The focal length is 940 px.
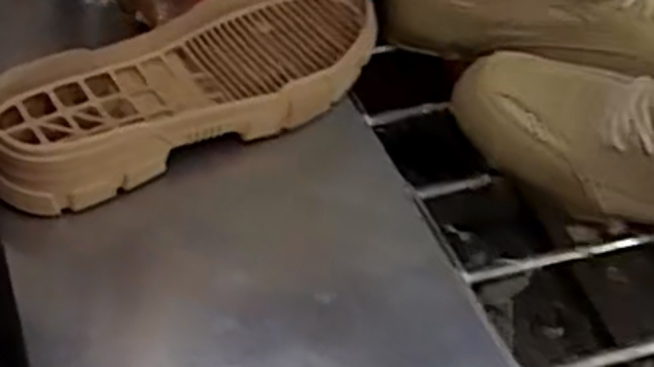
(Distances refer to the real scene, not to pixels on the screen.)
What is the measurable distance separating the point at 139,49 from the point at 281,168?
0.377 ft

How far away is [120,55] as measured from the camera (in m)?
0.56

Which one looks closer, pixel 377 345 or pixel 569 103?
pixel 377 345

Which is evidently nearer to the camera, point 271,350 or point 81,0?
point 271,350

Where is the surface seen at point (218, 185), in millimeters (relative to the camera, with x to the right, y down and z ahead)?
(-65, 1, 561)

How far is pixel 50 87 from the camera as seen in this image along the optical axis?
542mm

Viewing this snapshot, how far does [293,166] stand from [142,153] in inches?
4.01

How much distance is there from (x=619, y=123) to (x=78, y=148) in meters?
0.31

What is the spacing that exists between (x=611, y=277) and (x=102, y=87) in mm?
514

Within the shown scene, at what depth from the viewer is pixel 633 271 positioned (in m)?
0.88

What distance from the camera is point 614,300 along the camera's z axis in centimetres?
86.1

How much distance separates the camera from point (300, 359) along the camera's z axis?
1.589 feet

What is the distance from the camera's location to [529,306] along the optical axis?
87.2cm

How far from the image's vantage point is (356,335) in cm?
50.0

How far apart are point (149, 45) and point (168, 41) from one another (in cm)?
1.5

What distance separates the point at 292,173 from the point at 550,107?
16.0 cm

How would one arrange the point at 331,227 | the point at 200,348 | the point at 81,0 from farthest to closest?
the point at 81,0, the point at 331,227, the point at 200,348

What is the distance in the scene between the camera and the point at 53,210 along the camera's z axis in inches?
20.18

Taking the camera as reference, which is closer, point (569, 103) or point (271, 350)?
point (271, 350)

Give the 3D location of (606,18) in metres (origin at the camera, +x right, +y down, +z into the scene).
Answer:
(0.182, -0.109, 0.644)

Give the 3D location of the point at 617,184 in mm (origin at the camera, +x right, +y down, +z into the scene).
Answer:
(169, 0, 576)

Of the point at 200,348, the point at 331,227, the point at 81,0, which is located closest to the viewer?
the point at 200,348

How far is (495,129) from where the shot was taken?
60.6cm
